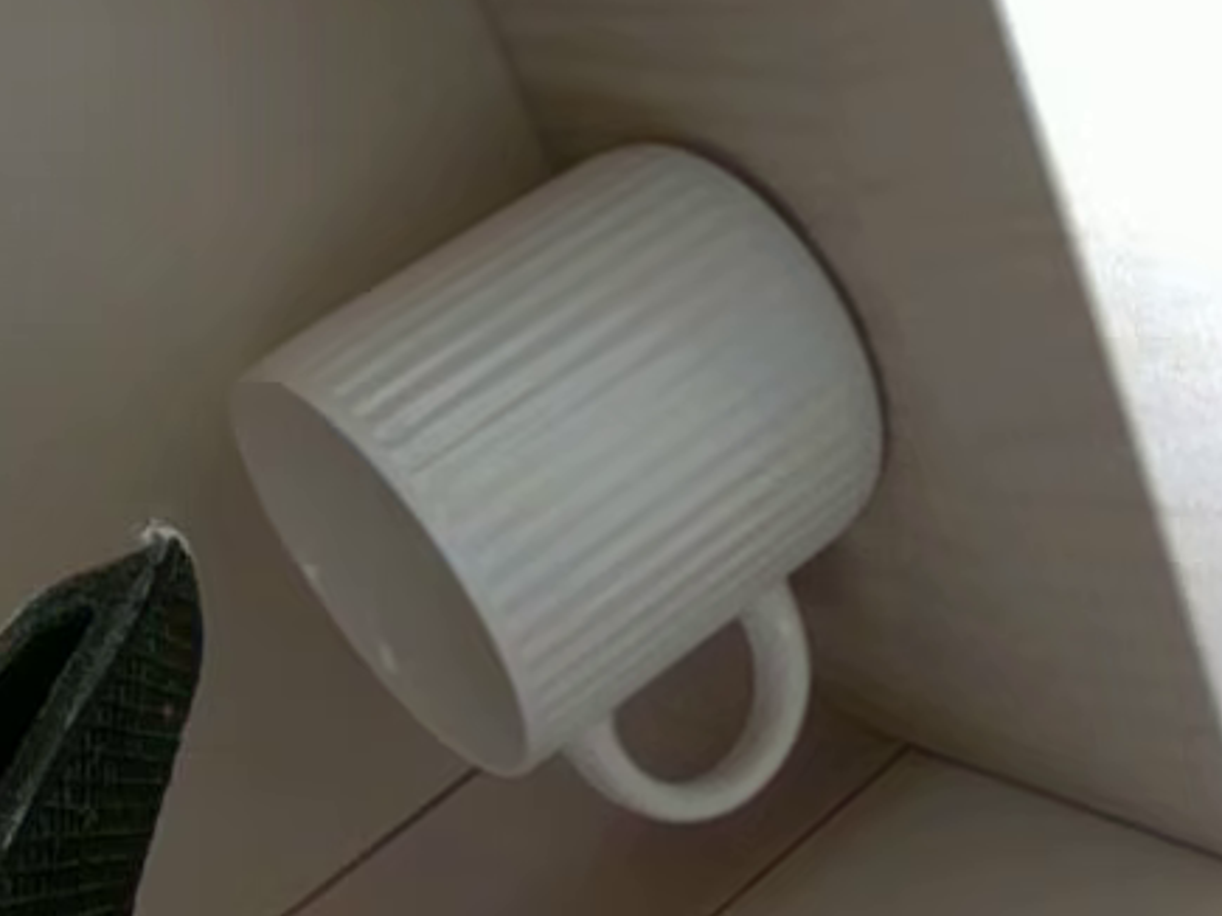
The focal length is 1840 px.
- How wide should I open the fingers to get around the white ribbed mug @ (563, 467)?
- Around 122 millimetres.
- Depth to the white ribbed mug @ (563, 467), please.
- Around 320 millimetres.
